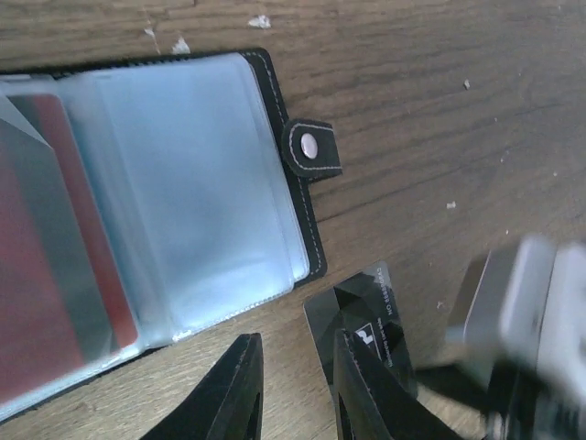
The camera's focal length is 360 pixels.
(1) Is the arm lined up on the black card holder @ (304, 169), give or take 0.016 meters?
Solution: no
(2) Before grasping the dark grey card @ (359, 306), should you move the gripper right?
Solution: yes
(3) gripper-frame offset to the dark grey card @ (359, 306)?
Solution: right 1.2 inches, down 1.8 inches, forward 3.0 inches
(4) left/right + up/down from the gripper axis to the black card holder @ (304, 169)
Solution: right 0.1 inches, up 1.3 inches
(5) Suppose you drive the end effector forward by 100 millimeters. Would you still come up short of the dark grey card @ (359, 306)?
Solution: no
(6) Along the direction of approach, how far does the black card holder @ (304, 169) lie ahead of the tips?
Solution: 2.3 inches
